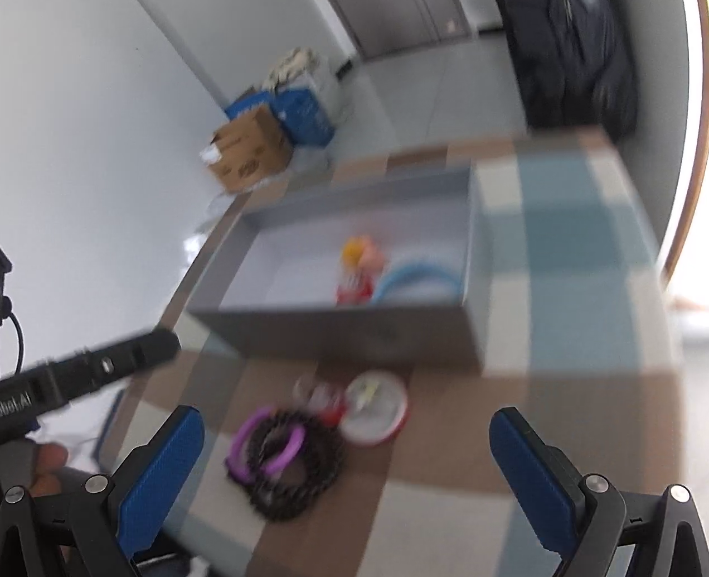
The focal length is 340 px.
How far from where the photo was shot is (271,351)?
22.1 cm

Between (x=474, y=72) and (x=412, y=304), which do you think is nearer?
(x=412, y=304)

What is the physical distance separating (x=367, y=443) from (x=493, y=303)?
10.5cm

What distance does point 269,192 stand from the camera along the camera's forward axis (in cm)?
40.7

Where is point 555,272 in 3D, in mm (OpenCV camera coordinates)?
(120, -11, 179)

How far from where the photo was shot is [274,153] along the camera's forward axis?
43.59 inches

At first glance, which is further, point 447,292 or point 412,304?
point 447,292

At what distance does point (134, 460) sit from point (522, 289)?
198 millimetres

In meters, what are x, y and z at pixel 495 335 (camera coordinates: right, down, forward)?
(0.077, 0.025, 0.175)

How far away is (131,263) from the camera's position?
94.3 cm

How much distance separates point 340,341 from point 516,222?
145mm

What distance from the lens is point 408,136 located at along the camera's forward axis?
1.207 metres

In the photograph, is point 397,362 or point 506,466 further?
point 397,362

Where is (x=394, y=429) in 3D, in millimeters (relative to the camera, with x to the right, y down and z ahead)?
(21, 71, 164)

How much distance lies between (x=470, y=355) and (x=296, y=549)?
13.6 centimetres

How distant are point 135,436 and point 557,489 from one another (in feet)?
1.061

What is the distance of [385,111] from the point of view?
144.6 centimetres

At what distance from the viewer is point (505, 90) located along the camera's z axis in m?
1.181

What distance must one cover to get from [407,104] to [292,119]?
54.5 centimetres

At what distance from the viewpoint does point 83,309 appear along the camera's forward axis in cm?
79.7

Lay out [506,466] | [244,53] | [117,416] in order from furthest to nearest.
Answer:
1. [244,53]
2. [117,416]
3. [506,466]

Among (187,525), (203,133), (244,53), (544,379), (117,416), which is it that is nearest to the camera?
(544,379)

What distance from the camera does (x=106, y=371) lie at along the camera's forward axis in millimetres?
114
